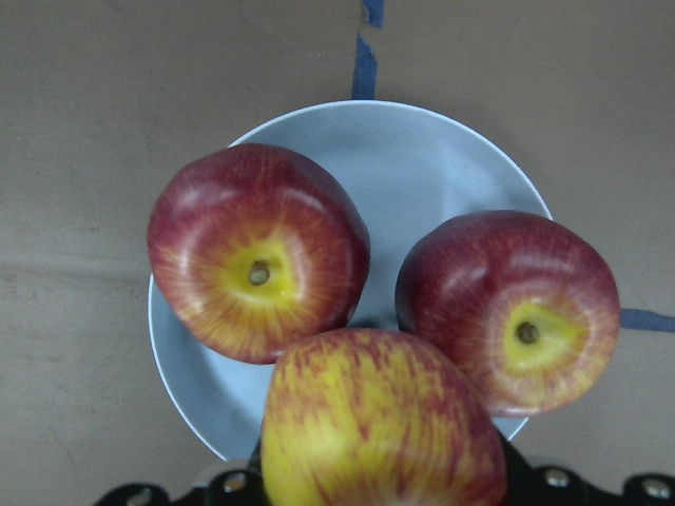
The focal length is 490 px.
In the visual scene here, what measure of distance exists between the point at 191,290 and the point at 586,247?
13.4 cm

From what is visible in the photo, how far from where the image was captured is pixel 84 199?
0.215 meters

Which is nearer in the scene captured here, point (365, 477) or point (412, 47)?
point (365, 477)

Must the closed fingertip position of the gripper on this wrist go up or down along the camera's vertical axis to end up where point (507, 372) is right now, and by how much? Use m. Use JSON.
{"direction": "up", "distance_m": 0.018}

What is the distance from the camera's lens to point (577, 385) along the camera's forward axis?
168 millimetres

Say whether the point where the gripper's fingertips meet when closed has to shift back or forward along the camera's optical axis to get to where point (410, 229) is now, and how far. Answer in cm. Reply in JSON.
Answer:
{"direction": "forward", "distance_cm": 6.0}

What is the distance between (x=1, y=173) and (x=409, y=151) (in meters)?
0.178

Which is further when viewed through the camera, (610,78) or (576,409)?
(576,409)

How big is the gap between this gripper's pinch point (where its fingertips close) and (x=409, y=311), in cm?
4.5

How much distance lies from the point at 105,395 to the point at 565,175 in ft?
0.789

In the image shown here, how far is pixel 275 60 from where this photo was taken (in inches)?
8.15

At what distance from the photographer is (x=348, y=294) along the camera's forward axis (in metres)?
0.163

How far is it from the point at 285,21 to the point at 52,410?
21.2 centimetres

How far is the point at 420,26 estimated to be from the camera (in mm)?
207

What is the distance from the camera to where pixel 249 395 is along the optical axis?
0.231 meters

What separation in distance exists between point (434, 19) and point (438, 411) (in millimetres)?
165

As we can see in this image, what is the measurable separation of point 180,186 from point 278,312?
5.2 cm

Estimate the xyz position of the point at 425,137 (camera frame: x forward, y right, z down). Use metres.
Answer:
(0.203, 0.034, -0.047)

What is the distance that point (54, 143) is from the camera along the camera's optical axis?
21.0cm

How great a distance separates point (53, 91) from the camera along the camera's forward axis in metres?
0.206

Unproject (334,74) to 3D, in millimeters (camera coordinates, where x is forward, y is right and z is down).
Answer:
(209, -4, -75)

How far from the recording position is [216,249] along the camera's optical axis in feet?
0.501

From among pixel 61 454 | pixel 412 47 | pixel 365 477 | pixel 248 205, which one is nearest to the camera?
pixel 365 477

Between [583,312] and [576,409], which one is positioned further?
[576,409]

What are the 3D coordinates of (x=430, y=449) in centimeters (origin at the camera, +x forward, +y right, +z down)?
(10.6, 1.9, 4.3)

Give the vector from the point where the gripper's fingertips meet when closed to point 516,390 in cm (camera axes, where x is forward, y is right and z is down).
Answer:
(0.7, 4.8, -1.2)

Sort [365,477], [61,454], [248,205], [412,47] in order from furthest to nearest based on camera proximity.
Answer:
[61,454] → [412,47] → [248,205] → [365,477]
